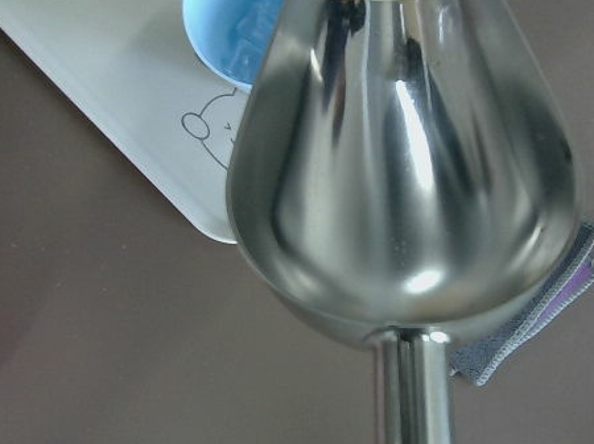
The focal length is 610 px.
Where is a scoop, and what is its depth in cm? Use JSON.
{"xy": [403, 175], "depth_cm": 12.8}
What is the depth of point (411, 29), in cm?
13.9
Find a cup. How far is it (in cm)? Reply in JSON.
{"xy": [251, 11], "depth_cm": 32.0}
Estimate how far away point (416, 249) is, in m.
0.122
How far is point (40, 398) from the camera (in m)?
0.378
